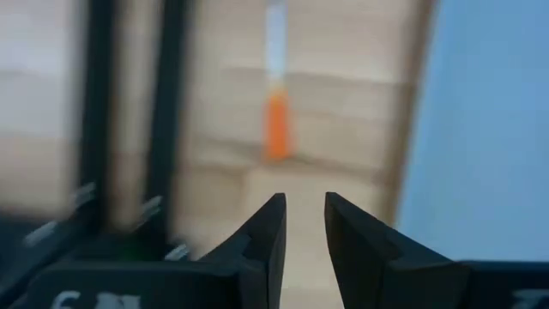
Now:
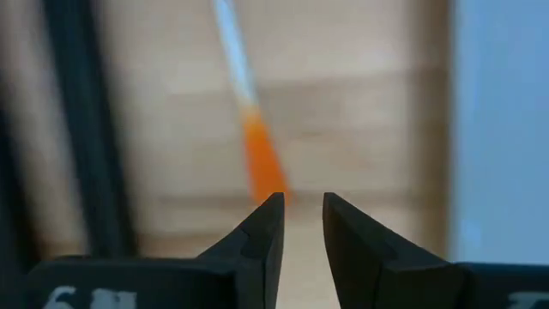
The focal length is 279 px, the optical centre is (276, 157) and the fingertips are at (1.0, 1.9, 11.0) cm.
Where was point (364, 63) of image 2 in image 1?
[364, 70]
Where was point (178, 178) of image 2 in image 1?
[215, 124]
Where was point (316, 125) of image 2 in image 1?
[322, 107]
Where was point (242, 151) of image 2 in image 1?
[265, 114]
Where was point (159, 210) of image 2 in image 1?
[198, 143]
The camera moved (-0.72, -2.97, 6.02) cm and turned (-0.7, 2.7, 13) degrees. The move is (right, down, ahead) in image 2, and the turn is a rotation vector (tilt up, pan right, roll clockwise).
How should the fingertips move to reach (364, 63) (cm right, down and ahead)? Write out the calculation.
Match in image 1: (364, 70)
Lens distortion: small
Corrected for the turn = (364, 70) rotated by (0.7, -2.7, -13) degrees = (328, 51)
Disparity in x = 328 - 364 = -36 px
Pixels from centre = 328 - 276 = 52 px
Depth = (focal length * move right - pixels from centre * move ahead) / disparity = (279 * (-0.72) - 52 * 6.02) / (-36) = (-200.88 - 313.04) / (-36) = -513.92 / (-36) = 14.3 cm
Right of the camera = (x - centre x) * depth / focal length = (364 - 276) * 14.3 / 279 = 4.5 cm
Down from the camera = (y - centre y) * depth / focal length = (63 - 157) * 14.3 / 279 = -4.8 cm
From the fingertips = (right, down, depth) - fingertips = (4.5, -4.8, 14.3) - (1.0, 1.9, 11.0) = (3.5, -6.7, 3.3) cm
Between the fingers? no
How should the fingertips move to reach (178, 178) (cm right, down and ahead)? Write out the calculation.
Match in image 1: (215, 124)
Lens distortion: small
Corrected for the turn = (215, 124) rotated by (0.7, -2.7, -13) degrees = (195, 136)
Disparity in y = 136 - 178 = -42 px
Pixels from centre = 136 - 157 = -21 px
Depth = (focal length * move down - pixels from centre * move ahead) / disparity = (279 * (-2.97) - (-21) * 6.02) / (-42) = (-828.63 - (-126.42)) / (-42) = -702.21 / (-42) = 16.7 cm
Right of the camera = (x - centre x) * depth / focal length = (178 - 276) * 16.7 / 279 = -5.9 cm
Down from the camera = (y - centre y) * depth / focal length = (178 - 157) * 16.7 / 279 = 1.3 cm
From the fingertips = (right, down, depth) - fingertips = (-5.9, 1.3, 16.7) - (1.0, 1.9, 11.0) = (-6.9, -0.6, 5.7) cm
Between the fingers? no
